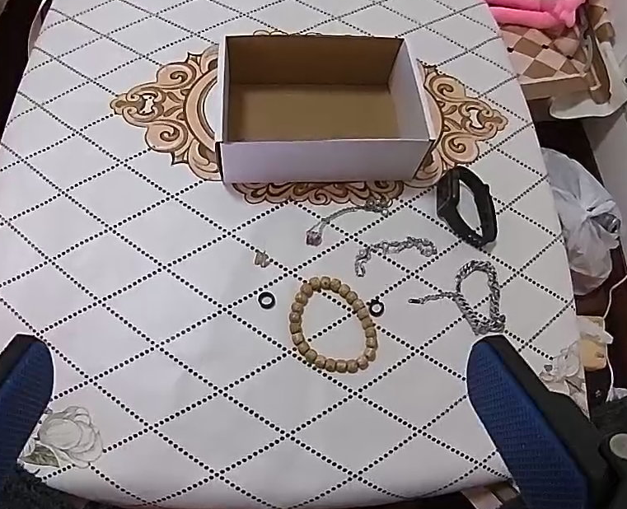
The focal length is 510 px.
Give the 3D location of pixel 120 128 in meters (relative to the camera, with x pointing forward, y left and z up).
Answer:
(0.456, 0.187, 0.120)

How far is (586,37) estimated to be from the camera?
86.4cm

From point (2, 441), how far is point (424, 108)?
1.319 ft

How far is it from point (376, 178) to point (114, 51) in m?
0.314

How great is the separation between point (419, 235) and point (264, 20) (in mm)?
297

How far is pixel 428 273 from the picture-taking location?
43.8 centimetres

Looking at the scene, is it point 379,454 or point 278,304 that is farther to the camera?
point 278,304

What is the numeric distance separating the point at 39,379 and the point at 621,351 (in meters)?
1.024

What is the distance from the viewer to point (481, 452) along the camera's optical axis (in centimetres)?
38.7

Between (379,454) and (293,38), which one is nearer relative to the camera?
(379,454)

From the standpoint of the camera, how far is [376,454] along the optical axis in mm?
379

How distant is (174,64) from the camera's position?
0.490m

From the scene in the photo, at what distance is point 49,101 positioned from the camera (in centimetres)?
45.7

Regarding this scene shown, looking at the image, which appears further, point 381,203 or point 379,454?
point 381,203

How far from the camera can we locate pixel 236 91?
1.575ft

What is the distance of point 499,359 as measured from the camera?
0.341ft

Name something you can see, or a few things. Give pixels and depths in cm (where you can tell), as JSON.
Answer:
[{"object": "wooden bead bracelet", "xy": [334, 324]}, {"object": "black wristband", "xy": [465, 207], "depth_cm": 46.5}, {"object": "table", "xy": [122, 259], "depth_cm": 41.1}, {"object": "open empty cardboard box", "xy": [320, 106], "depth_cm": 48.5}]

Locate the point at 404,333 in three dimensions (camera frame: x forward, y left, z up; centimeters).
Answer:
(41.7, -7.7, -6.7)
